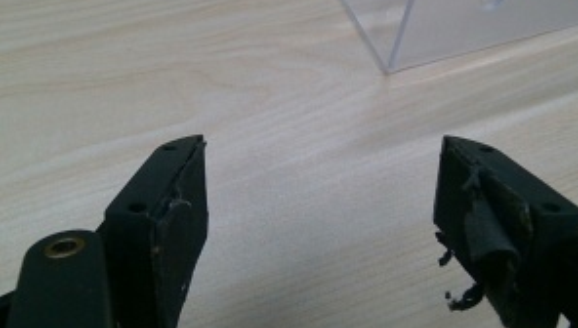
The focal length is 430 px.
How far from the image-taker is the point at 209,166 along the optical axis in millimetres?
154

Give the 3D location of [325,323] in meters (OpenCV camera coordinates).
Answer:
(0.011, 0.048, 0.129)

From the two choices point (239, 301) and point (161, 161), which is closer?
point (161, 161)

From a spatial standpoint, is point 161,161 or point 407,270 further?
point 407,270

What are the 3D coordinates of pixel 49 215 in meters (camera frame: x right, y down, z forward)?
(-0.082, 0.018, 0.144)

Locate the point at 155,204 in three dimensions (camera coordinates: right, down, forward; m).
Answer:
(-0.023, 0.007, 0.072)

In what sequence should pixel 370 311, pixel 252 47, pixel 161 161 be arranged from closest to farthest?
1. pixel 161 161
2. pixel 370 311
3. pixel 252 47

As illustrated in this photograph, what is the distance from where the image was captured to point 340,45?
0.604ft

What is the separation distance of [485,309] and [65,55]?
18.8 cm

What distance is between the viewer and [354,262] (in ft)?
0.453

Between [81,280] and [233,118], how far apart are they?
0.110 meters

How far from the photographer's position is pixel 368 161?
15.6 centimetres

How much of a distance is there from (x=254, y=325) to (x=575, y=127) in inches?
5.57

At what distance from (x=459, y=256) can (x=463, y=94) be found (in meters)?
0.097

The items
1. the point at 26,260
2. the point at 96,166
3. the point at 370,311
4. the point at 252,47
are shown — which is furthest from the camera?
the point at 252,47

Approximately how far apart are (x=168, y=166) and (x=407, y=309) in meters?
0.088

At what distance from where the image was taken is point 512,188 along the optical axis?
77mm

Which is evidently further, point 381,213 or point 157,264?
point 381,213

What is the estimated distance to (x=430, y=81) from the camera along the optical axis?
175mm

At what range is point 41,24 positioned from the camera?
18.9 centimetres

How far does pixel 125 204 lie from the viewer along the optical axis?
2.83 inches

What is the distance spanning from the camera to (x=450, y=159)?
0.322 ft

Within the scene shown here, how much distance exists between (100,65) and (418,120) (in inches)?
5.27
